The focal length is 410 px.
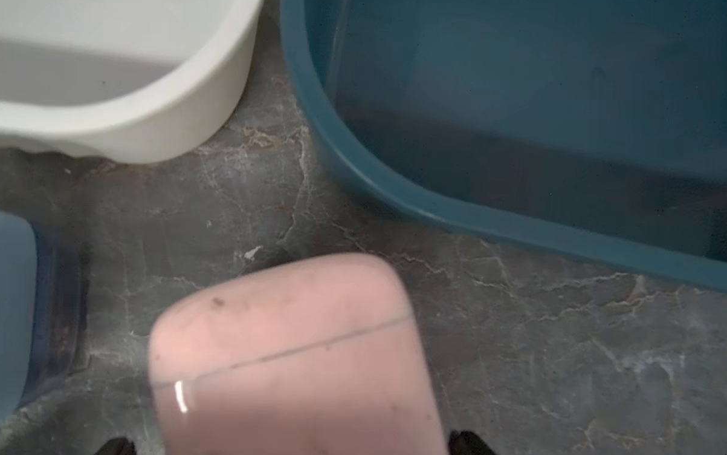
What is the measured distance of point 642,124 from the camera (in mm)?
188

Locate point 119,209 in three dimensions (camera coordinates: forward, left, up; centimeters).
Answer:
(14.1, 9.4, 0.6)

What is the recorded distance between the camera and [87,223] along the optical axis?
138 millimetres

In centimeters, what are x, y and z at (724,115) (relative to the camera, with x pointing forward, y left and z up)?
(19.5, -14.2, 4.1)

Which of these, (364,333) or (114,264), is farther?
(114,264)

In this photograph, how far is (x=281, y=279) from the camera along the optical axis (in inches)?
2.95

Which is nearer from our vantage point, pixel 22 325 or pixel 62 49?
pixel 22 325

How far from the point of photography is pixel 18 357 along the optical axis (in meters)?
0.094

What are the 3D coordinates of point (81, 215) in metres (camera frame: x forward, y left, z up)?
(0.138, 0.107, 0.004)

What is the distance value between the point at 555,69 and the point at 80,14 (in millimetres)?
192

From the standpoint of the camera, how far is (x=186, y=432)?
0.067 meters

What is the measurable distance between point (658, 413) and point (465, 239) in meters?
0.093

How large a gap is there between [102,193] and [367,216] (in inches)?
4.05

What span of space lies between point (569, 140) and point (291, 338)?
0.151 metres

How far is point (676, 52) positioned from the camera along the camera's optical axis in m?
0.195

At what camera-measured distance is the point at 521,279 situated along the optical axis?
0.171 metres

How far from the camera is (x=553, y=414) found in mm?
166

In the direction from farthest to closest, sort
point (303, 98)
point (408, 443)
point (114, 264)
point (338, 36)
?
point (338, 36)
point (114, 264)
point (303, 98)
point (408, 443)

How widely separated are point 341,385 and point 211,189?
0.338 ft

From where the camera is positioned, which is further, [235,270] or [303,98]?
[235,270]

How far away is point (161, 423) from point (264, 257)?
86 mm

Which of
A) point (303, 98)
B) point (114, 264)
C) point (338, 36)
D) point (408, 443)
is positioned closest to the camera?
point (408, 443)

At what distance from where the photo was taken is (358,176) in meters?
0.095
